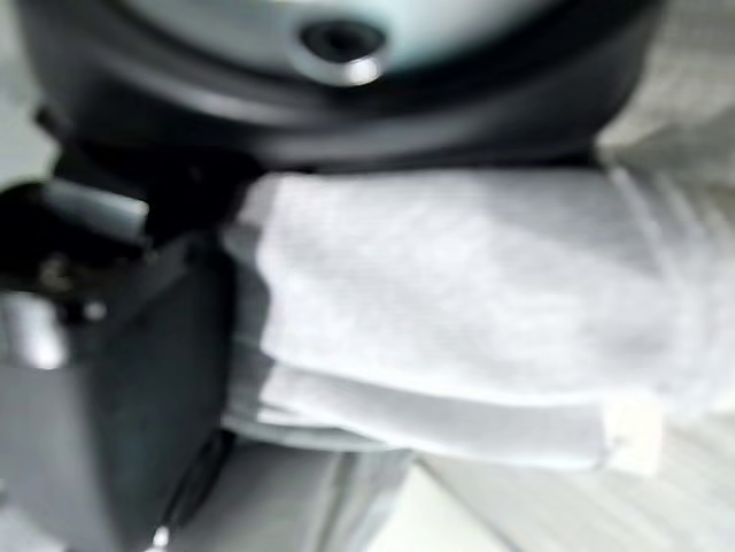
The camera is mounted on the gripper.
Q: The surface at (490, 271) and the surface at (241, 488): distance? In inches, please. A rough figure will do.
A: 3 inches
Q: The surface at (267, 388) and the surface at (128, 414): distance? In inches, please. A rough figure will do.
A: 1 inch
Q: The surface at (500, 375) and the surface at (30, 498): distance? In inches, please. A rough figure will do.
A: 3 inches
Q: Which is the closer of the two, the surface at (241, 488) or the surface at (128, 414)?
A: the surface at (128, 414)
